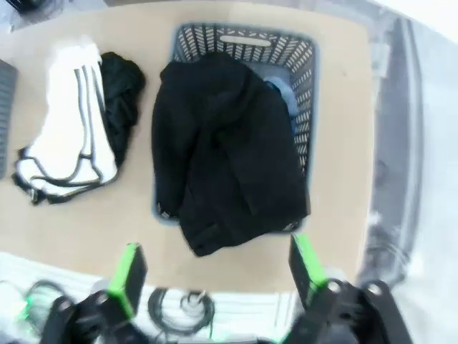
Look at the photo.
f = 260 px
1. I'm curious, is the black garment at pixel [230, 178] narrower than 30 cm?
yes
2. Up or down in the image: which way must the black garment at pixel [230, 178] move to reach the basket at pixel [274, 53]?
up
